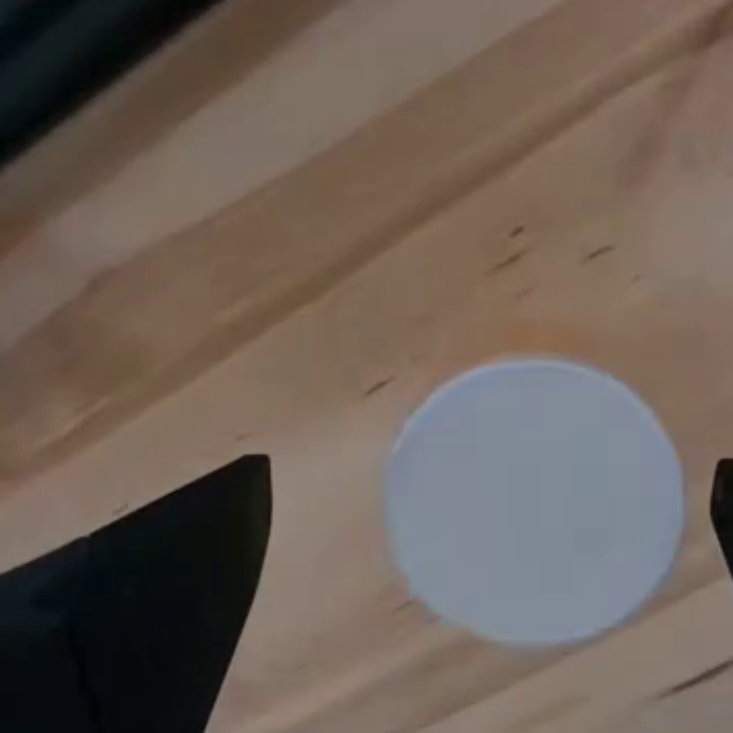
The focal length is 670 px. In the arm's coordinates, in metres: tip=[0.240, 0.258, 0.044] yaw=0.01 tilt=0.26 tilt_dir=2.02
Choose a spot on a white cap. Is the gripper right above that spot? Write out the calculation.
White cap: pixel (535, 498)
Spot straight below the gripper: (507, 494)
Offset right in the picture ≈ 0.004 m
Offset up in the picture ≈ 0.003 m
Picture right, in the arm's axes = (cos(yaw), sin(yaw)) = (cos(0.01), sin(0.01)) = (1.000, 0.010)
Picture up, in the arm's axes = (-sin(yaw), cos(yaw)) = (-0.010, 1.000)
Move = offset right × picture right + offset up × picture up = 0.004 × (1.000, 0.010) + 0.003 × (-0.010, 1.000) = (0.004, 0.003) m
Target = tip + move = (0.240, 0.258) + (0.004, 0.003) = (0.244, 0.261) m
Distance to move = √(0.004² + 0.003²) = 0.005 m
Lined up (within 0.02 m)? 0.005 < 0.02, so yes
